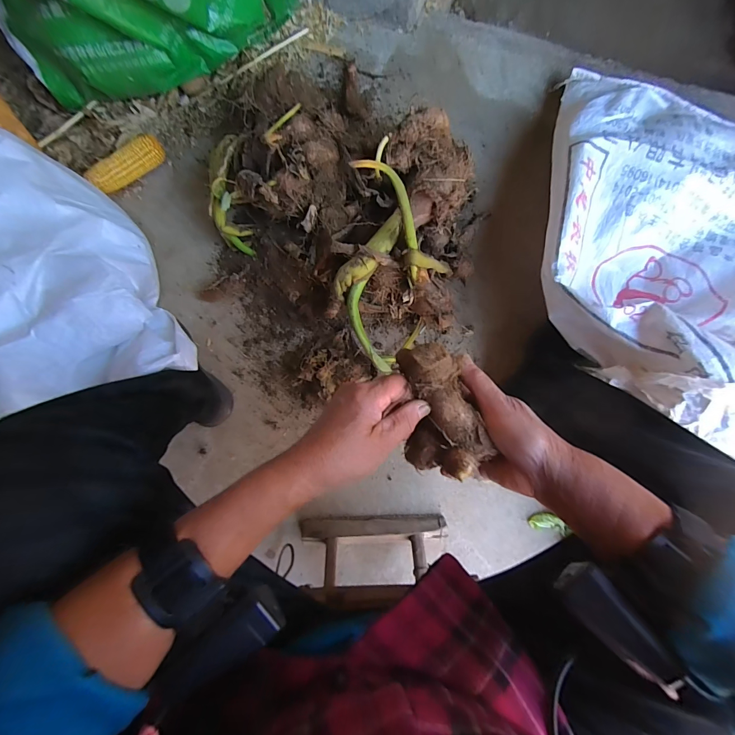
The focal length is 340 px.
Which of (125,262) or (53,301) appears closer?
(53,301)

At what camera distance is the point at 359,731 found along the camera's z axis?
17.3cm

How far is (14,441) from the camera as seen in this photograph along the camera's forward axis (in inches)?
8.93

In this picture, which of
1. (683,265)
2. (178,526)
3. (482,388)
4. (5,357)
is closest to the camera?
(178,526)

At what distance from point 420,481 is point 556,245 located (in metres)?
0.459

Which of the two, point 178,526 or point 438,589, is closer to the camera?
point 178,526

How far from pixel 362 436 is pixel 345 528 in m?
0.446

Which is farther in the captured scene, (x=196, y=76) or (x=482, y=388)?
(x=196, y=76)

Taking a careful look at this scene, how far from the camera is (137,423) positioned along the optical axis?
315 mm

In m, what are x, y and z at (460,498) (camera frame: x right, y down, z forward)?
(0.175, 0.249, 0.646)

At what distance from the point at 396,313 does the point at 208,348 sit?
1.182ft

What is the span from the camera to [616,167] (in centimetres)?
56.0

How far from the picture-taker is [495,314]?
2.146 feet

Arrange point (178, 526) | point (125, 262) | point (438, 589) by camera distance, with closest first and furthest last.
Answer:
point (178, 526), point (438, 589), point (125, 262)

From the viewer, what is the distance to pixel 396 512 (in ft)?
2.114

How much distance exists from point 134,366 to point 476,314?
0.571 m

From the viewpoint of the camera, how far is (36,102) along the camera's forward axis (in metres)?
0.632

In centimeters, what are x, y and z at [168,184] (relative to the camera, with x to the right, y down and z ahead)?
(-38.2, -35.0, 65.3)

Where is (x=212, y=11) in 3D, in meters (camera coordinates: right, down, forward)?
(-0.243, -0.560, 0.536)

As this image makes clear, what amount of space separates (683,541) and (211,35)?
34.77 inches

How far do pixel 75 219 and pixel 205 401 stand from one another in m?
0.323

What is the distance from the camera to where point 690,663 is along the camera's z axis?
0.204 meters

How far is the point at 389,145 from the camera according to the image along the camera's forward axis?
0.488 meters
